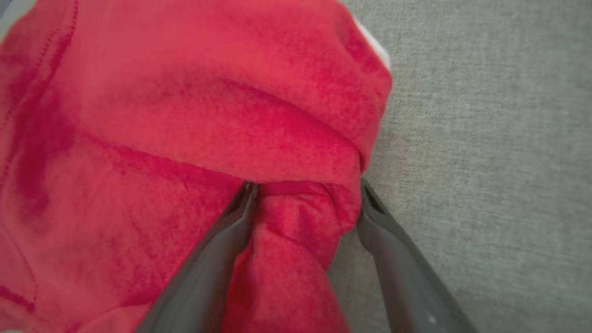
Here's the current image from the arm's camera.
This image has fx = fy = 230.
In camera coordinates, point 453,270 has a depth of 8.0 cm.
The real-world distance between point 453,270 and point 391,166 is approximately 4.3 cm.
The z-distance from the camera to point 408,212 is 8.7 cm.
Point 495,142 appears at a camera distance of 8.2 cm.
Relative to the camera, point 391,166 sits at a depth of 9.1 cm.
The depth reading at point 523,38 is 8.6 cm.
